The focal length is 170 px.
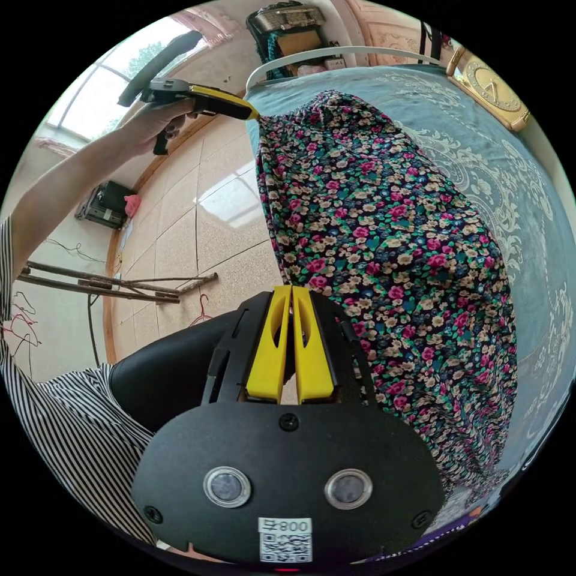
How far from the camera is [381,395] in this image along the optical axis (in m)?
0.223

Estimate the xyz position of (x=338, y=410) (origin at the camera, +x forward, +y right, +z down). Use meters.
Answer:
(0.047, 0.015, 0.038)

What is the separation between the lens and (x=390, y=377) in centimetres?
22.7

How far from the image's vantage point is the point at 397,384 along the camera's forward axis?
0.723ft

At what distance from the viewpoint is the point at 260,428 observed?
4.1 centimetres

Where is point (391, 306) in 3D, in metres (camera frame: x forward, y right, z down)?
(0.240, 0.157, 0.019)

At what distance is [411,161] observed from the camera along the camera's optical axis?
0.221 meters

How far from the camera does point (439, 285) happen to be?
21.1cm

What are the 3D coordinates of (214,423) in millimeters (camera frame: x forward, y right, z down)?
(41, -24, 41)

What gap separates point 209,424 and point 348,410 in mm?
45

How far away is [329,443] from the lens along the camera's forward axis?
0.124ft

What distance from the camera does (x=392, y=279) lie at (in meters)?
0.240

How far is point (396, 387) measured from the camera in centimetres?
22.0
